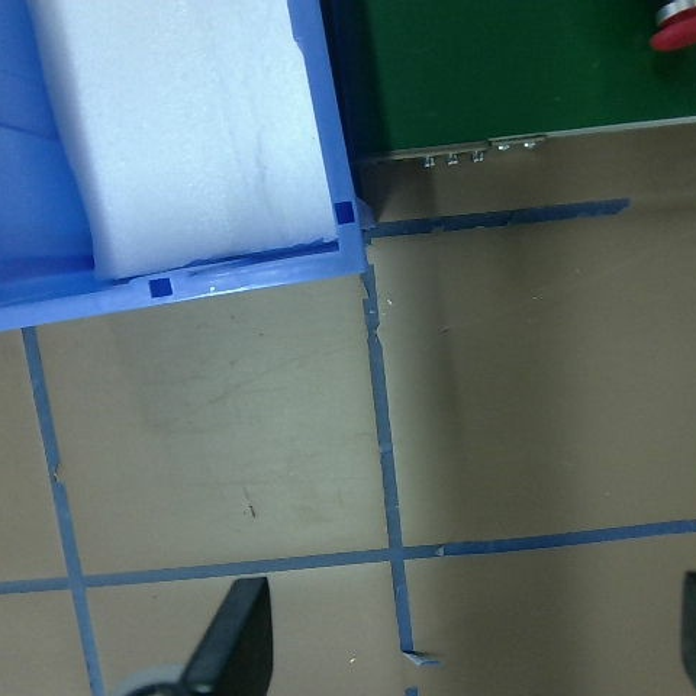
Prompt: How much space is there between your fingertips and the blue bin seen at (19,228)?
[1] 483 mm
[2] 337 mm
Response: 2

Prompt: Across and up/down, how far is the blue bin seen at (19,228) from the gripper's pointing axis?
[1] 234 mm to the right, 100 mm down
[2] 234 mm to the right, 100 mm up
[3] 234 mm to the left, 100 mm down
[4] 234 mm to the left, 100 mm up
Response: 4

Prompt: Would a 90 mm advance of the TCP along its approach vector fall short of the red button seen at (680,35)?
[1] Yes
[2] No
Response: 1

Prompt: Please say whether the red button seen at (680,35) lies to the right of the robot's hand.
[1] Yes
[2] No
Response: 1

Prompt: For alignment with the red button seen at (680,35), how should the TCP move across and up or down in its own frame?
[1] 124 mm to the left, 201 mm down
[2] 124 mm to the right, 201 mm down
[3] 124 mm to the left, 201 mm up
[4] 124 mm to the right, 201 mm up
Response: 4

